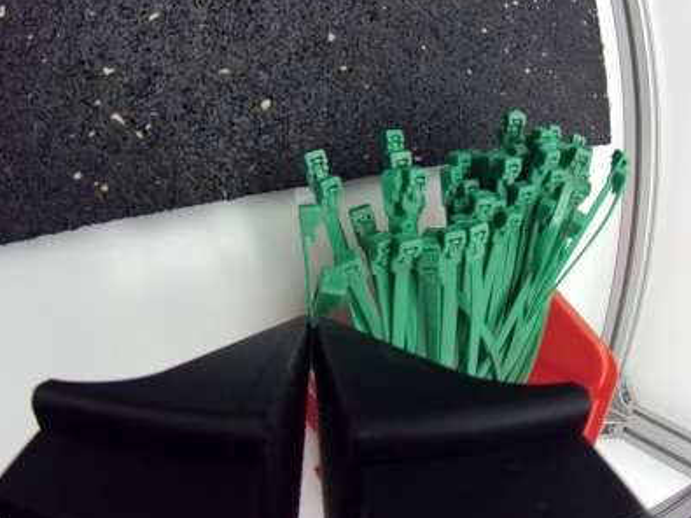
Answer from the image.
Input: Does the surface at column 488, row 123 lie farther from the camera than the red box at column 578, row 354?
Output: Yes
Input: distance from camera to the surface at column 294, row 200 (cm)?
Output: ~18.7 centimeters
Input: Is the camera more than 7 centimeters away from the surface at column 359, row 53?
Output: Yes
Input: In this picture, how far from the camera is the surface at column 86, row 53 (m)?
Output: ~0.119 meters
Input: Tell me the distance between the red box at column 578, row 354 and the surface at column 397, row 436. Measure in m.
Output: ~0.196 meters
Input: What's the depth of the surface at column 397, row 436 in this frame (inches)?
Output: ~1.5 inches
